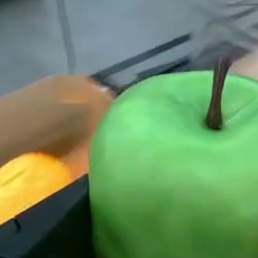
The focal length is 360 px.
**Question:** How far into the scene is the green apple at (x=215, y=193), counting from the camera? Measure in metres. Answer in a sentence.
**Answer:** The green apple at (x=215, y=193) lies at roughly 0.075 metres from the camera.

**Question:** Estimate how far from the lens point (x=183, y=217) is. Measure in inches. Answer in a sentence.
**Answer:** From the viewpoint of this photo, point (x=183, y=217) is 3.0 inches away.

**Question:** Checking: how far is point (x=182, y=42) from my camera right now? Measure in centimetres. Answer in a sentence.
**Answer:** From the lens, point (x=182, y=42) is about 201.1 centimetres away.

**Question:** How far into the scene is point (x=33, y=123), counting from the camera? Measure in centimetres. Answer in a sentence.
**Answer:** In this image, the depth of point (x=33, y=123) is roughly 23.8 centimetres.

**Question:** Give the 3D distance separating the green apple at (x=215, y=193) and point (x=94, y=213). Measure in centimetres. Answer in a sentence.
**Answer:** Between the green apple at (x=215, y=193) and point (x=94, y=213), the distance is 3.3 centimetres.

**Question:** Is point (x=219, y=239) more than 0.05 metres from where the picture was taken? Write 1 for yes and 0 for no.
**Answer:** 1

